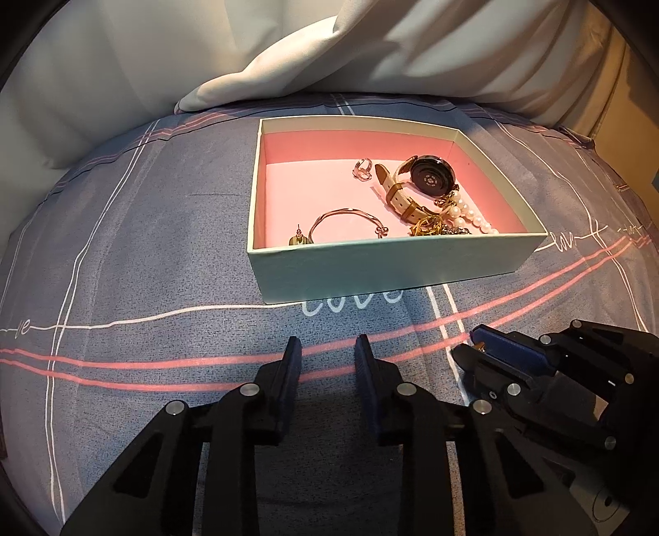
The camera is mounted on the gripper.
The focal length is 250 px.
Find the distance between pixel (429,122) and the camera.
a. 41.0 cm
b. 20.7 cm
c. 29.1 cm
c
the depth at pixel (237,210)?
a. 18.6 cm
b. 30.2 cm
a
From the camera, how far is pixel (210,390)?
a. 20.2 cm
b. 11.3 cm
b
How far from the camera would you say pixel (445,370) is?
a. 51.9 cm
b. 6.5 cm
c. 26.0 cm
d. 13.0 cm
d
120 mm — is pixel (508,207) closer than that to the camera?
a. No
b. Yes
a
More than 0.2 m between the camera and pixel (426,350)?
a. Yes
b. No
b
